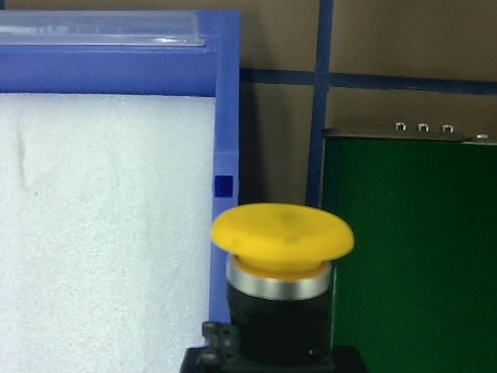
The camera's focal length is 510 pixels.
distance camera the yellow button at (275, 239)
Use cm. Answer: I'd say 14.0cm.
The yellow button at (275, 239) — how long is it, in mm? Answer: Roughly 41mm.
